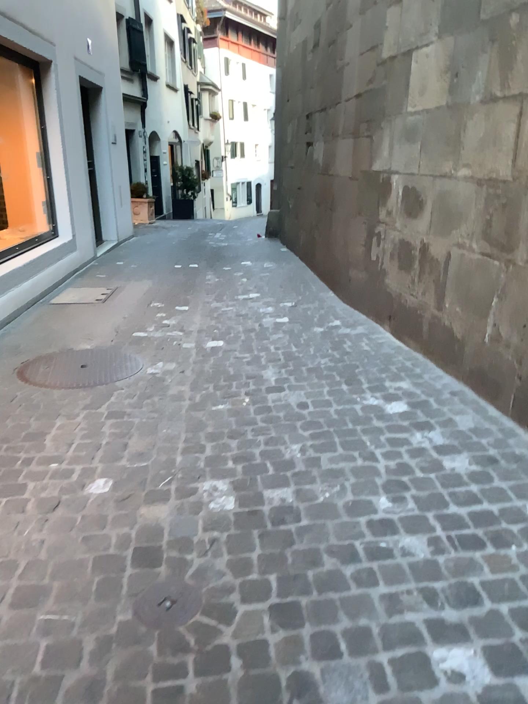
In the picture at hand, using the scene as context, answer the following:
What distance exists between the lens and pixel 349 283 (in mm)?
4711

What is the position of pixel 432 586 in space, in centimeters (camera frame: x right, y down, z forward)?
(48, 68, 165)

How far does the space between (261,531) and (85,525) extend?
0.61m

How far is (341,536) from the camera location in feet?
6.14

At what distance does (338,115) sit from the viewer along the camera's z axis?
4895 mm

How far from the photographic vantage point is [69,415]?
2.84m

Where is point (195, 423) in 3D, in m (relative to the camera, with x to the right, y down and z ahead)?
(-0.32, 0.37, 2.74)

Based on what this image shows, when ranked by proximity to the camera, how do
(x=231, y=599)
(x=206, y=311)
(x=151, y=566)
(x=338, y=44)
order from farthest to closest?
(x=338, y=44) > (x=206, y=311) > (x=151, y=566) > (x=231, y=599)

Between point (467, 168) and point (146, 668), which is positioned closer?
point (146, 668)

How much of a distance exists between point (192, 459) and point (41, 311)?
2822 millimetres

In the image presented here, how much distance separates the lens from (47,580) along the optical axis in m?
1.74

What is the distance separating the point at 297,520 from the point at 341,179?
3.54 m

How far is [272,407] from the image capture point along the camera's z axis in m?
2.86

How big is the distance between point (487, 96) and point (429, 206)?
735 mm

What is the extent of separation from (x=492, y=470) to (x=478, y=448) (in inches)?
6.8

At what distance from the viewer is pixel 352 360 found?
11.3ft

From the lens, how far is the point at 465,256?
2.94m

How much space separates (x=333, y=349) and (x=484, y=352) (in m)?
1.03

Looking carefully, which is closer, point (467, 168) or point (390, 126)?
point (467, 168)

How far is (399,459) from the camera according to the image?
232 cm

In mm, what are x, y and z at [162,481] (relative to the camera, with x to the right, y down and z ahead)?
(-388, 529, 2252)

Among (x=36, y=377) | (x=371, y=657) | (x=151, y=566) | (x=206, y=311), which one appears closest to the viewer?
(x=371, y=657)

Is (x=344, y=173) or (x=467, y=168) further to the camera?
(x=344, y=173)
